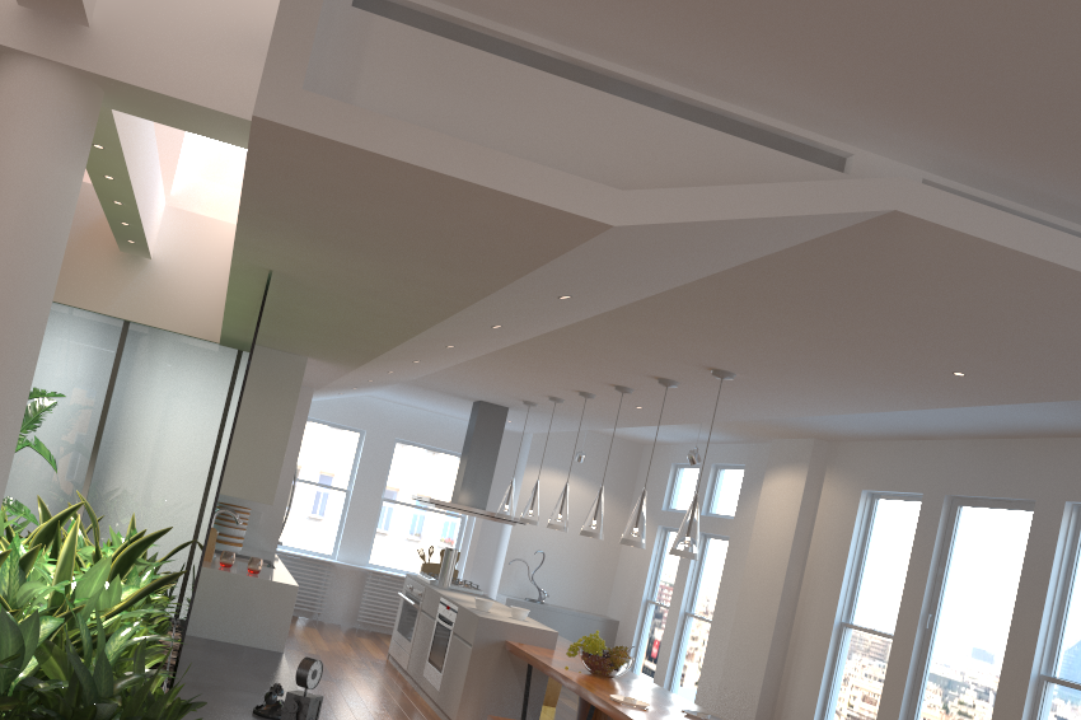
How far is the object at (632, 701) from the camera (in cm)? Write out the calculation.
Edge pixels: (610, 695), (648, 706)
Physical span: about 21.1 cm
Span in pixels = sqrt((648 - 610)^2 + (706 - 695)^2) = 40 px
Focal length: about 1130 px
Depth = focal length * physical span / span in pixels = 1130 * 21.1 / 40 = 596.1 cm
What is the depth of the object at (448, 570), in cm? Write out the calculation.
Edge pixels: (452, 547), (444, 588)
Physical span: about 35.7 cm
Span in pixels = sqrt((452 - 444)^2 + (588 - 547)^2) = 42 px
Depth = focal length * physical span / span in pixels = 1130 * 35.7 / 42 = 960.5 cm
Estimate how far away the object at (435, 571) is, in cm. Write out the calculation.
Edge pixels: (420, 570), (458, 575)
Physical span: about 37.0 cm
Span in pixels = sqrt((458 - 420)^2 + (575 - 570)^2) = 38 px
Depth = focal length * physical span / span in pixels = 1130 * 37.0 / 38 = 1100.3 cm
